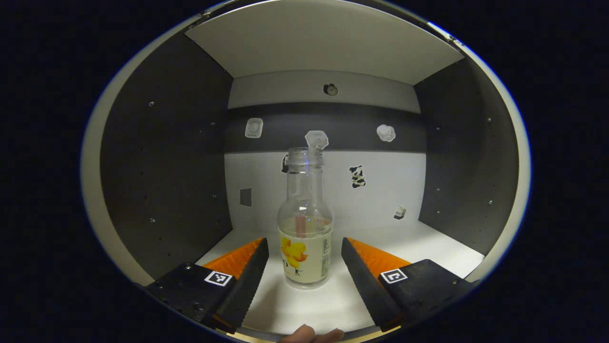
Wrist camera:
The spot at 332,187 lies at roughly 307mm from the camera.
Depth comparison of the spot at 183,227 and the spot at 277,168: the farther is the spot at 277,168.
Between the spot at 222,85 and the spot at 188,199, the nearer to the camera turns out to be the spot at 188,199.
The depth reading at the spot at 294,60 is 250mm.
